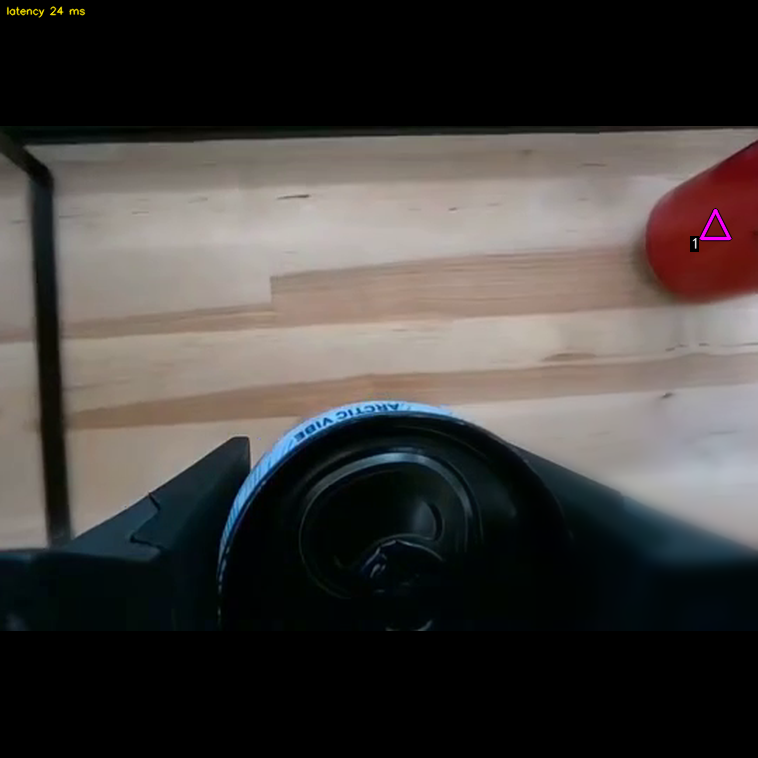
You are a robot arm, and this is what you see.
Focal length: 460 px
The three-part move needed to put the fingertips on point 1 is 6.3 inches to the right, 1.9 inches up and 4.7 inches forward.
